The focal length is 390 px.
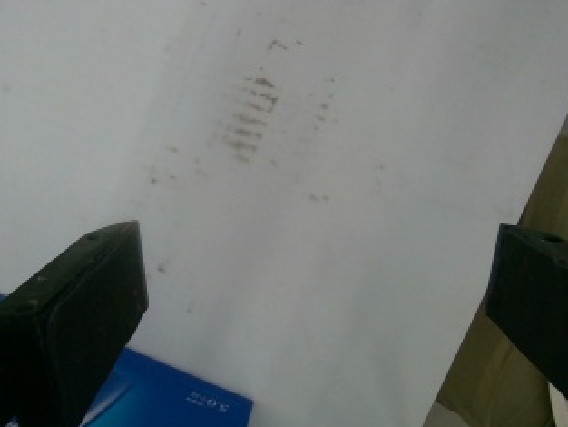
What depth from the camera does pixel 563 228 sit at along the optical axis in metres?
0.431

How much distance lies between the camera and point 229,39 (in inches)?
13.08

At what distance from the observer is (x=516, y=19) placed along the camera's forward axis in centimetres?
32.4

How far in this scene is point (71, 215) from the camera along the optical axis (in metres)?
0.341

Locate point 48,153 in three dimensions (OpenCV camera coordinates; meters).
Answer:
(-0.209, -0.053, 0.340)

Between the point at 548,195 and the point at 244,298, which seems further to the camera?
the point at 548,195

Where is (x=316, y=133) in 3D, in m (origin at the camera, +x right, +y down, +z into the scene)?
(0.027, -0.067, 0.331)

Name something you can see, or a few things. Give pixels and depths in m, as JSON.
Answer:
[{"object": "blue box", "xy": [164, 398], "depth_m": 0.299}, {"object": "smudged white sheet", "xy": [273, 193], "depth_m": 0.334}]

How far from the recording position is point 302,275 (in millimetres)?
335

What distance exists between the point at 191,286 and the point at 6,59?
0.852 ft

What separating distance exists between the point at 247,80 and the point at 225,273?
0.165 metres

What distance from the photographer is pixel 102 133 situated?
1.108ft

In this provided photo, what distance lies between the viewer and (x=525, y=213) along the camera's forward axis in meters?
0.446

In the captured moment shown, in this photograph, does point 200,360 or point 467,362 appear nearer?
point 200,360

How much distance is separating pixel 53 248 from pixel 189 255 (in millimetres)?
124

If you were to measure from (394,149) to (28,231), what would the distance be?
32.8cm

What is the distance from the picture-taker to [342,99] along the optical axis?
330mm

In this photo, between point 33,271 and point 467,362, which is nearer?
point 33,271
